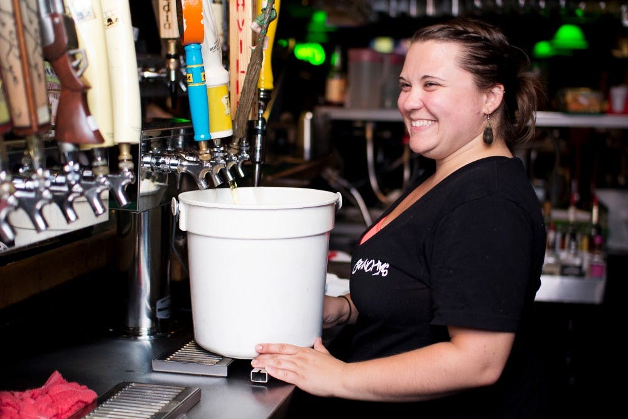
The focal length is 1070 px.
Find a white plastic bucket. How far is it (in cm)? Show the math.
Pixel: (256, 265)
Edges: (242, 358), (269, 187)
Span in the image = sqrt((269 - 242)^2 + (358 - 187)^2) = 173 px
Actual span: about 34.9 cm
Distance = focal length * actual span / span in the image = 1070 * 34.9 / 173 = 215.9 cm
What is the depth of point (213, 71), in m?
2.26
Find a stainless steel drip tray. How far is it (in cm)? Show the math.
Pixel: (192, 361)
Edges: (153, 359), (230, 363)
Span in the image = sqrt((230 - 153)^2 + (363 - 359)^2) = 77 px
Actual span: about 15.9 cm
Distance = focal length * actual span / span in the image = 1070 * 15.9 / 77 = 220.9 cm
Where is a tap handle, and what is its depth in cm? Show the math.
Pixel: (70, 80)
Edges: (41, 0), (82, 143)
Span in the image = sqrt((82 - 41)^2 + (143 - 0)^2) = 149 px
Actual span: about 25.7 cm
Distance = focal length * actual span / span in the image = 1070 * 25.7 / 149 = 184.6 cm
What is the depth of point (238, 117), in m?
2.40
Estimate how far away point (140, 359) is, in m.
2.29
